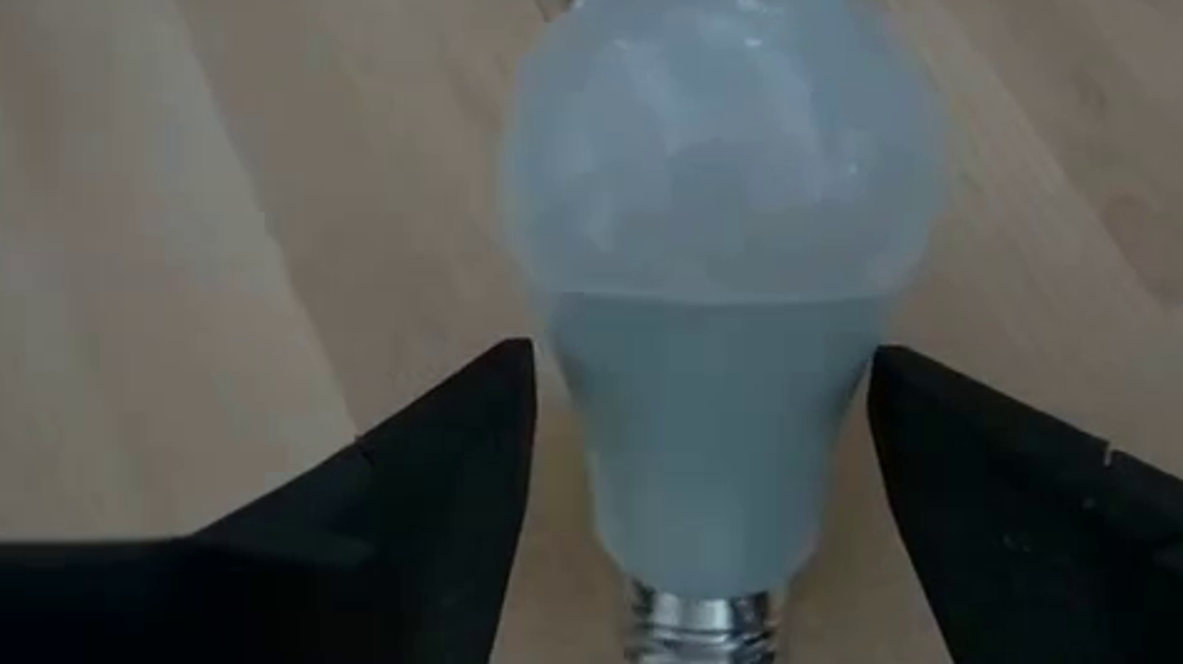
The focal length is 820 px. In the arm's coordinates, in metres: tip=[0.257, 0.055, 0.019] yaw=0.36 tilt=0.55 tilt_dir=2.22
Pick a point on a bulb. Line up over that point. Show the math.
Bulb: pixel (720, 148)
Where the gripper would land: (705, 364)
Error right in the image: about 0.004 m
Error up in the image: about 0.025 m
Image right, in the arm's axes = (cos(yaw), sin(yaw)) = (cos(0.36), sin(0.36)) = (0.936, 0.352)
Image up, in the arm's axes = (-sin(yaw), cos(yaw)) = (-0.352, 0.936)
Move = error right * image right + error up * image up = 0.004 * (0.936, 0.352) + 0.025 * (-0.352, 0.936) = (-0.005, 0.025) m
New position = tip + move = (0.257, 0.055) + (-0.005, 0.025) = (0.252, 0.080) m
Length of the move = sqrt((-0.005)^2 + 0.025^2) = 0.025 m
Lined up already (within 0.02 m)? 0.025 >= 0.02, so no
